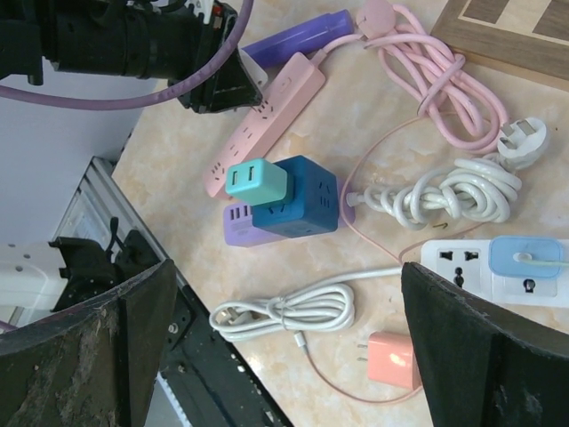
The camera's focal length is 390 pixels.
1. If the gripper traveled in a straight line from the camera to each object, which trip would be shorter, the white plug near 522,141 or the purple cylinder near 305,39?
The white plug.
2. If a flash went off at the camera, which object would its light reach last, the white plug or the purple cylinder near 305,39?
The purple cylinder.
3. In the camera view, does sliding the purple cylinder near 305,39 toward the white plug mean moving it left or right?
Right.
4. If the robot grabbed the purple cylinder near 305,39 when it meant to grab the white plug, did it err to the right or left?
Left.
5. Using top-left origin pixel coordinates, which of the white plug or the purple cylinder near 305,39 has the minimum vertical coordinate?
The purple cylinder.
